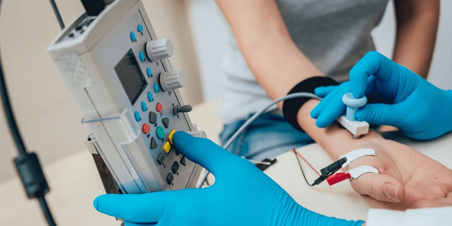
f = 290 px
Tell me how far it is between the spot at (0,160) and the gray cable at (254,118). Approx. 698 mm.
Depth difference? the blue denim jeans at (264,137) vs. the cable connector at (32,175). Approx. 352 mm.
Give an estimate of the distance between the cable connector at (32,175) and the blue denim jeans at (264,137). Approx. 416 mm.
How far is the black alligator clip at (330,170) from me, looking through this camera? Approx. 363 mm.
